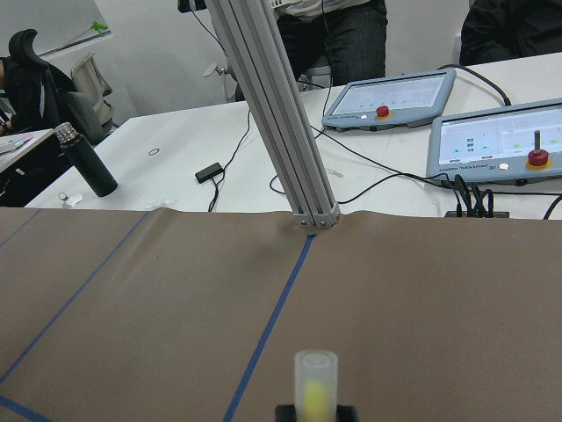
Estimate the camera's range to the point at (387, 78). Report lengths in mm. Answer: ~1099 mm
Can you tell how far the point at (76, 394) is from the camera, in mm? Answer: ~540 mm
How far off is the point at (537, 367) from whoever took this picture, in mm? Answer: ~373 mm
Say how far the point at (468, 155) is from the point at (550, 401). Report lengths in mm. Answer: ~496 mm
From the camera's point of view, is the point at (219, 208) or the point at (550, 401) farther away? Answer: the point at (219, 208)
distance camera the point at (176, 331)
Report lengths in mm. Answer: ~564 mm
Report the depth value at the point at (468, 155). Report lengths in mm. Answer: ~752 mm
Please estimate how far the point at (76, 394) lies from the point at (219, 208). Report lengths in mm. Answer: ~505 mm
